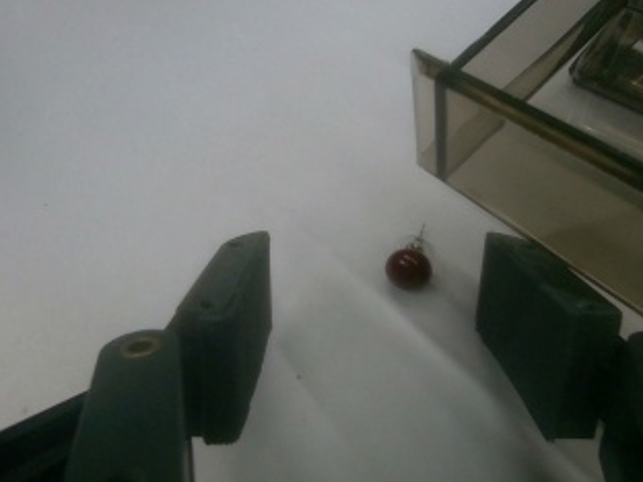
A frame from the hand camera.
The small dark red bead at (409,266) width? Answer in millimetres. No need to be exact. 11
